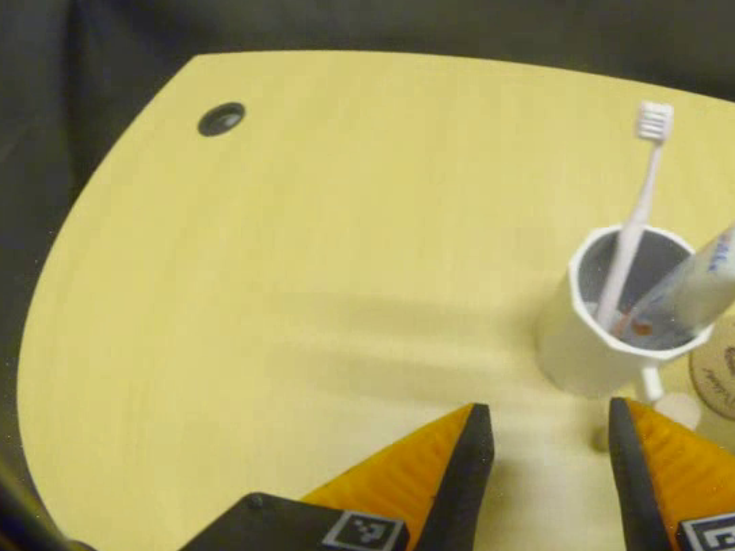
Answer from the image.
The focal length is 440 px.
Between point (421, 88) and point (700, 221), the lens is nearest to point (700, 221).
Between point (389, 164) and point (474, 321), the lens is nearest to point (474, 321).
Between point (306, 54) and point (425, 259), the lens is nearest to point (425, 259).
